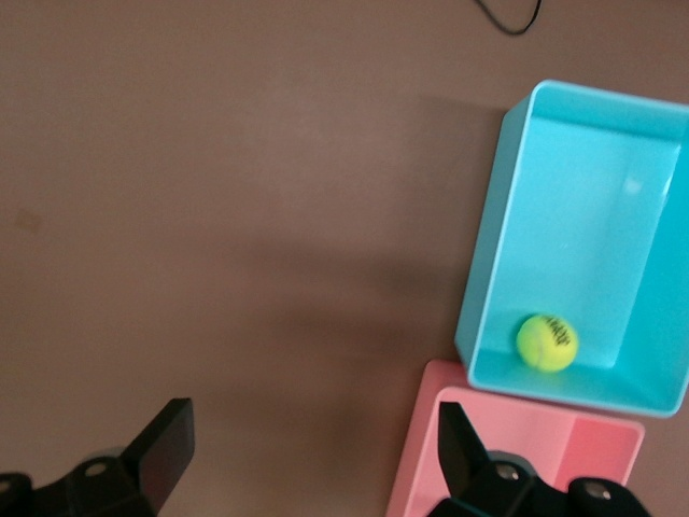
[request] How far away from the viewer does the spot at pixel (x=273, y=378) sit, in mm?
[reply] The camera is 552 millimetres from the spot at pixel (x=273, y=378).
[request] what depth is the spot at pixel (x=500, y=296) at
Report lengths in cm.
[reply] The spot at pixel (x=500, y=296) sits about 53.2 centimetres away.
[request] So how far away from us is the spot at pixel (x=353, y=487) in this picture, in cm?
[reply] Its depth is about 58.1 centimetres.
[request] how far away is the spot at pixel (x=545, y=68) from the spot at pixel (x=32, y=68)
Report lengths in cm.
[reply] Straight line: 60.2 centimetres.
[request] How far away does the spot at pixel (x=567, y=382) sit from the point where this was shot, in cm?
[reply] 48.4 centimetres.
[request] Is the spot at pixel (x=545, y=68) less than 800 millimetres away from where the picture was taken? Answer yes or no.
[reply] Yes.
